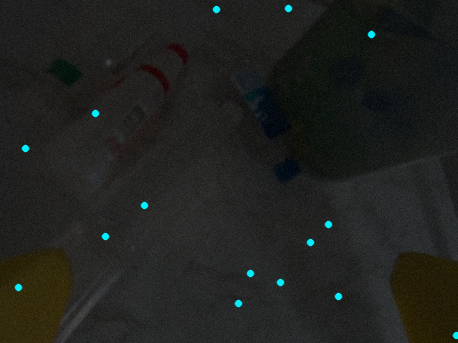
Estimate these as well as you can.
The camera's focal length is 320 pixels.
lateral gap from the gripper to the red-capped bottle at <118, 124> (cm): left by 10
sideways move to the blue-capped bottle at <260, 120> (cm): right by 3
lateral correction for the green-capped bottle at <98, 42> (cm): left by 13
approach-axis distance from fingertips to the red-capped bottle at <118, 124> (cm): 20
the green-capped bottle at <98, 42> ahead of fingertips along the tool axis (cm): 26
